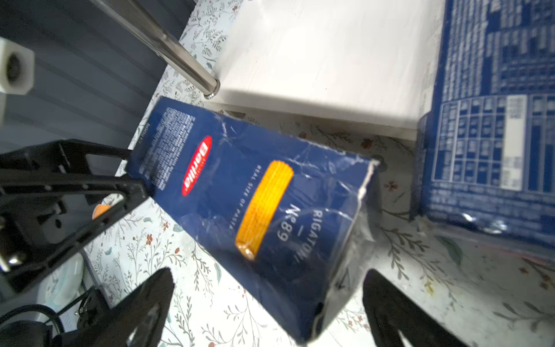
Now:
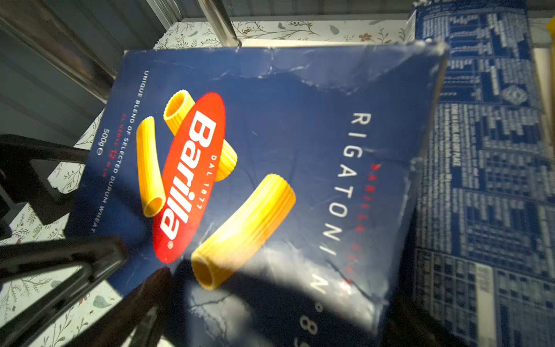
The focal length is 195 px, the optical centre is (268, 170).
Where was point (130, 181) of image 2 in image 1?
moved
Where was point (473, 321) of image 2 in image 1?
[498, 146]
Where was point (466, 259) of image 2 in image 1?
[497, 95]
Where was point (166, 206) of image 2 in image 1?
moved
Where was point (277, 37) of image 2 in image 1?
out of view
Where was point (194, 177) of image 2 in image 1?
moved
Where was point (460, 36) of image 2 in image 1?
out of view
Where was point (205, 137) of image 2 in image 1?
moved
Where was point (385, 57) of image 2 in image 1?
moved
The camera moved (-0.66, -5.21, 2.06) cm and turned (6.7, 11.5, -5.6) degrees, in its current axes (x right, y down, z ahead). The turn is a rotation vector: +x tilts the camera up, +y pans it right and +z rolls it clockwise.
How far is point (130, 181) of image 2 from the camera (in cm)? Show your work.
In image 1: it moved, so can't triangulate
Depth ≈ 11.6 cm
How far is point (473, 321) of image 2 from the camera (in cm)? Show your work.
In image 1: (498, 146)
Lens distortion: small, but non-square pixels can throw off triangulation
Depth ≈ 8.6 cm
